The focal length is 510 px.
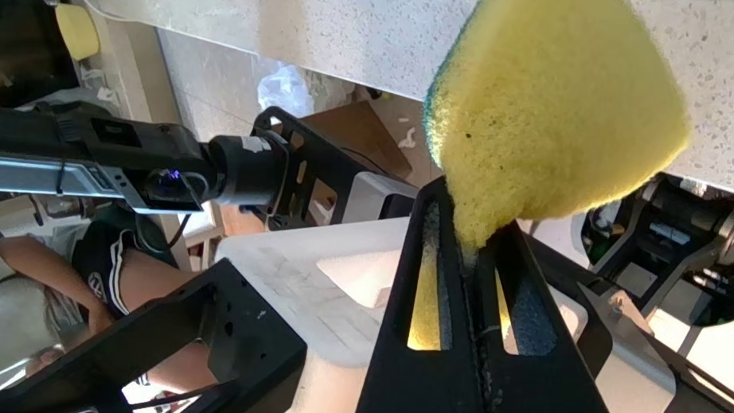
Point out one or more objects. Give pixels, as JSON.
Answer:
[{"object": "bent yellow sponge", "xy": [556, 99]}]

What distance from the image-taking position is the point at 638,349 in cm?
36.7

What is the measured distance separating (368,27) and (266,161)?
24.1 centimetres

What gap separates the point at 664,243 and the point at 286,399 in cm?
89.0

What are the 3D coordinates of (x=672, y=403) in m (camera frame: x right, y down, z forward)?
(0.217, 0.141, 0.342)

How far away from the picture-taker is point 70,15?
119.4 cm

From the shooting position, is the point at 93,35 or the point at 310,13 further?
the point at 93,35

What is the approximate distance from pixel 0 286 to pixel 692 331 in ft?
5.21

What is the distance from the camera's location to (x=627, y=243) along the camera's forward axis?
36.98 inches

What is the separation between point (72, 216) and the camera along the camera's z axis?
1.35 meters

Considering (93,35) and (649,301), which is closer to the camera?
(649,301)

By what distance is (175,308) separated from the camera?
1.003ft

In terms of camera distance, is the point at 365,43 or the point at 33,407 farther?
the point at 365,43

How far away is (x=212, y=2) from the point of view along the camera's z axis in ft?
2.27

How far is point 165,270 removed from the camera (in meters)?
1.31

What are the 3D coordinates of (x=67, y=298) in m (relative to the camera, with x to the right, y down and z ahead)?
(-0.770, 0.239, 1.379)

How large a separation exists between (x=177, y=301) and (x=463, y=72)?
248mm

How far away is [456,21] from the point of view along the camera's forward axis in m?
0.38
